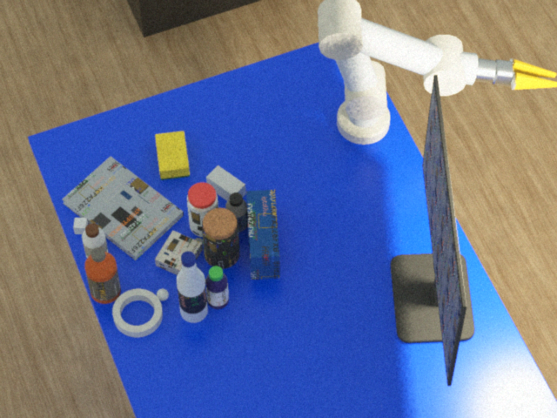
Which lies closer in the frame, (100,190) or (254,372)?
(254,372)

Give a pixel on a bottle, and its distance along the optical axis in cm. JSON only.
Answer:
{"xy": [93, 239], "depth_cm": 343.8}

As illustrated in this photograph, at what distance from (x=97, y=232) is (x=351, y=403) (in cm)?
66.8

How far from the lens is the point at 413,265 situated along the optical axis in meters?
3.485

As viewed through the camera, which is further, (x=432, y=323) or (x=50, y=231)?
(x=50, y=231)

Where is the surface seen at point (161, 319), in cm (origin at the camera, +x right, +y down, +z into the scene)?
(-25.6, 24.0, 342.0)

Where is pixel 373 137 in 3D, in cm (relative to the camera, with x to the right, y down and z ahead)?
(22.2, -16.7, 364.9)

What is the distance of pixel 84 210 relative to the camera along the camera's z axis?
355.9 cm

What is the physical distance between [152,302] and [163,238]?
181 mm

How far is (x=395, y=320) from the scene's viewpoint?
134.62 inches

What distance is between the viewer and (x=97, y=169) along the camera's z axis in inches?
142.44

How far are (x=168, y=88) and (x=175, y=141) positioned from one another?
1102mm

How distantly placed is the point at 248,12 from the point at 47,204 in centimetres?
90.4

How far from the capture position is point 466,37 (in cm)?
480.7

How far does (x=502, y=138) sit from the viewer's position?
460.3 centimetres

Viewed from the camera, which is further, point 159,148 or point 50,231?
point 50,231

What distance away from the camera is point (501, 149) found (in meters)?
4.584

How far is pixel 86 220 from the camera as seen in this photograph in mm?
3536
